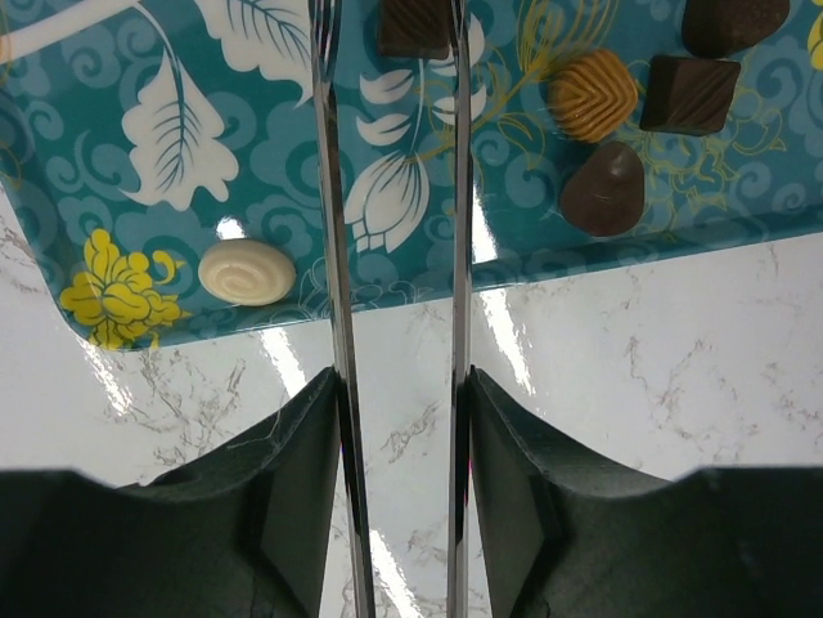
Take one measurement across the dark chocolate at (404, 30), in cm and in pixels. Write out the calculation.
True span: about 2.6 cm
Opposite edges: (378, 30), (453, 30)
Span in the image = 453 - 378 = 75 px
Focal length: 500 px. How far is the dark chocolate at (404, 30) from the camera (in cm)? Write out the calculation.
Distance from the camera = focal length * true span / span in the image = 500 * 2.6 / 75 = 17.3 cm
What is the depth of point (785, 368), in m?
0.236
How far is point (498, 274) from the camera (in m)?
0.205
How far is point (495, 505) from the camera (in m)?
0.098
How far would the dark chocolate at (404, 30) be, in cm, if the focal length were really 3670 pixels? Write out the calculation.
Distance from the camera = focal length * true span / span in the image = 3670 * 2.6 / 75 = 127.2 cm
